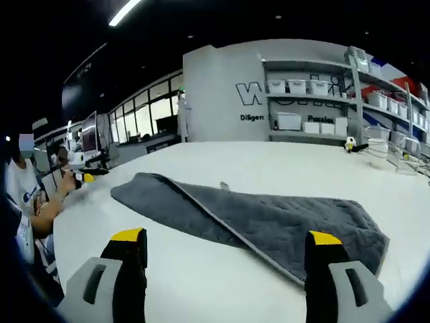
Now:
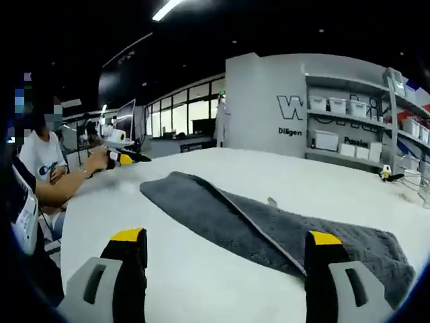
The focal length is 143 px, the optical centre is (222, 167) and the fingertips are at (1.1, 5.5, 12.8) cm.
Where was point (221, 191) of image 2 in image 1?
[178, 183]
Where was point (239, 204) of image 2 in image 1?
[193, 192]
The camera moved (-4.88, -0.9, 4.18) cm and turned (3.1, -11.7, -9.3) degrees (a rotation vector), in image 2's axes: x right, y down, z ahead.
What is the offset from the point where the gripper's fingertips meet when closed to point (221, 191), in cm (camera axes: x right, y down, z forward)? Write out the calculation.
Match in image 1: (178, 183)
Lens distortion: too large to triangulate
Depth ≈ 38.5 cm
Right of the camera = (x - centre x) × depth / focal length = (221 - 222) × 38.5 / 143 = -0.3 cm
Down from the camera = (y - centre y) × depth / focal length = (191 - 167) × 38.5 / 143 = 6.5 cm
From the fingertips = (right, down, depth) - fingertips = (-0.3, 6.5, 38.5) - (1.1, 5.5, 12.8) = (-1.4, 1.0, 25.7) cm
Between the fingers? no
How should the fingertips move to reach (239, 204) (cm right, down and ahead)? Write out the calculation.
Match in image 1: (193, 192)
Lens distortion: small
Corrected for the turn = (193, 192) rotated by (-3.1, 11.7, 9.3) degrees = (218, 197)
Parallax in x = 218 - 239 = -21 px
Pixels from centre = 218 - 222 = -4 px
Depth = (focal length × move right - pixels from centre × move ahead) / parallax = (143 × (-4.88) - (-4) × 4.18) / (-21) = (-697.84 - (-16.72)) / (-21) = -681.12 / (-21) = 32.4 cm
Right of the camera ≈ 4.0 cm
Down from the camera ≈ 8.6 cm
From the fingertips = (right, down, depth) - fingertips = (4.0, 8.6, 32.4) - (1.1, 5.5, 12.8) = (2.9, 3.1, 19.6) cm
Between the fingers? no
